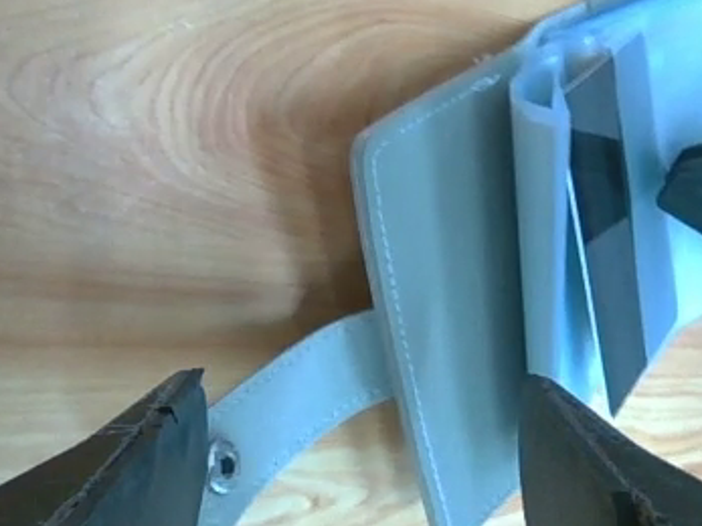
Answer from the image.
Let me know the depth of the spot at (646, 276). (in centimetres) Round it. roughly 23 cm
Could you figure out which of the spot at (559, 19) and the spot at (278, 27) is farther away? the spot at (559, 19)
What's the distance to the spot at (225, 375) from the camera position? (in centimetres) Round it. roughly 18 cm
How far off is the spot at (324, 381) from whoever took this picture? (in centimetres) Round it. roughly 18 cm
